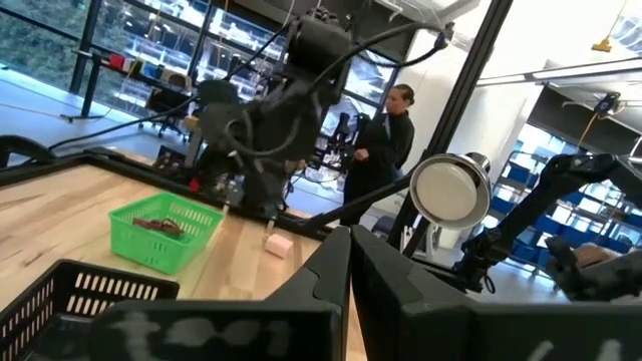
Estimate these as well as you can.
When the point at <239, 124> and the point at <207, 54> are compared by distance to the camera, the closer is the point at <239, 124>.
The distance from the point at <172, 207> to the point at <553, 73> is 359.1 centimetres.
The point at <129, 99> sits 397.9 centimetres from the camera.
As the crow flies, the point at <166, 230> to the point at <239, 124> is 24.1 centimetres.
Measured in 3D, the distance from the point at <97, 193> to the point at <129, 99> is 405.6 centimetres.
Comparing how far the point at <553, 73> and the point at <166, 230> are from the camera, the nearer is the point at <166, 230>.
